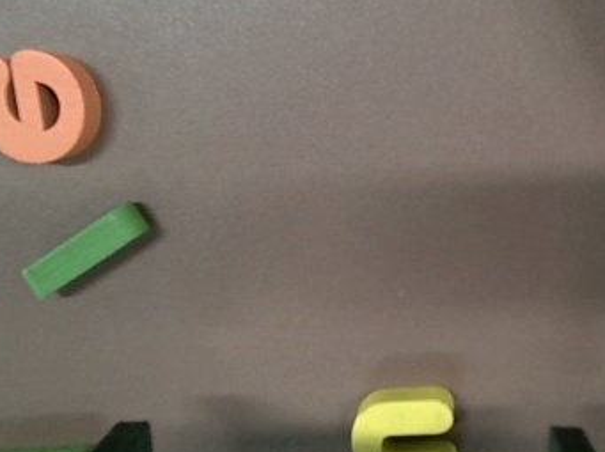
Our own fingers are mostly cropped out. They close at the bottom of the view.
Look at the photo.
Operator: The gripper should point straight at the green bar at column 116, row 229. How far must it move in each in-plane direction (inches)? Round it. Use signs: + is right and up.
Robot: (-2, +2)
